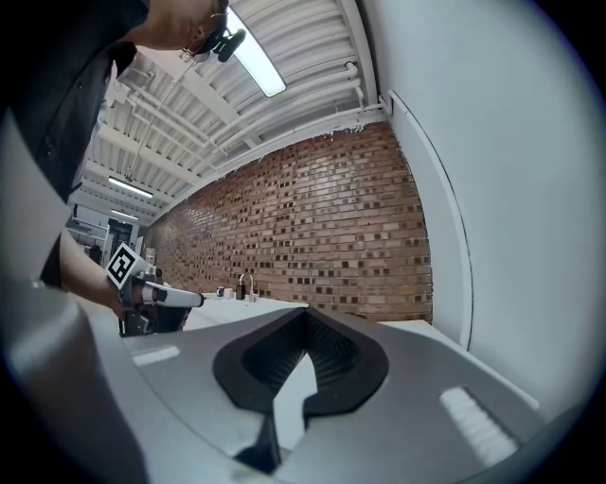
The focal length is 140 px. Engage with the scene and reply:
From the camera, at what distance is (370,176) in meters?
1.030

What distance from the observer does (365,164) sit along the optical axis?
3.507 feet

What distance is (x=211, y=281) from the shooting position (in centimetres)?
149.2

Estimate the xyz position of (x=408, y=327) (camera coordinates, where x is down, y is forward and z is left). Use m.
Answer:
(0.494, 0.600, -0.548)

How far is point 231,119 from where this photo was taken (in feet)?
4.499

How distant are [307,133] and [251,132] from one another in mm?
851

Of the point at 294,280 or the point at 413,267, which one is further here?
the point at 294,280

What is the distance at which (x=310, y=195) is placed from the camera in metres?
1.207

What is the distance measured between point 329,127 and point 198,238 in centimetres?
227.3

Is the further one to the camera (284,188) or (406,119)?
(284,188)

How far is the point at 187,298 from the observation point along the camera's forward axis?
181 mm

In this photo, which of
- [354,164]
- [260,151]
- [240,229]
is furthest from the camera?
[260,151]

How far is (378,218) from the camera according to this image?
0.939m

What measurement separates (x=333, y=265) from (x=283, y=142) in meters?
1.467

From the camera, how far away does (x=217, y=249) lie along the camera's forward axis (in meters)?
1.565

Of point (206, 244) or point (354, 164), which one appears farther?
point (206, 244)

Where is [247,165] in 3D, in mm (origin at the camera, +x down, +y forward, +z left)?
(-939, 1724, 787)

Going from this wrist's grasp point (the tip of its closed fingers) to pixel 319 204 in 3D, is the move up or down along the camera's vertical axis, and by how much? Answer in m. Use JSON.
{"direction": "up", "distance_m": 0.310}

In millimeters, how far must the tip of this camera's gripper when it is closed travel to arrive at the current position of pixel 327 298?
939

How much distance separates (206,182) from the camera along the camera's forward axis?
215.7 cm

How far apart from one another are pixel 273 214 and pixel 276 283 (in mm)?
629

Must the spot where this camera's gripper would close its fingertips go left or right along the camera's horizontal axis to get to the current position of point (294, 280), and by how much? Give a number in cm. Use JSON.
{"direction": "left", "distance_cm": 8.4}

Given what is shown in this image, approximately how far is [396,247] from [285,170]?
123.3cm

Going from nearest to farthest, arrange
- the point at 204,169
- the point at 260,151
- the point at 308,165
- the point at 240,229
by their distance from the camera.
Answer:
the point at 308,165 → the point at 240,229 → the point at 260,151 → the point at 204,169

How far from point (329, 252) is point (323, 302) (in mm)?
355

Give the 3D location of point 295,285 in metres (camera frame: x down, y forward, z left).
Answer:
(0.376, 1.068, 0.083)

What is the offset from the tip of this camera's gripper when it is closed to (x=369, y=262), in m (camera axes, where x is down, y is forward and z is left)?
(0.120, 0.790, -0.423)
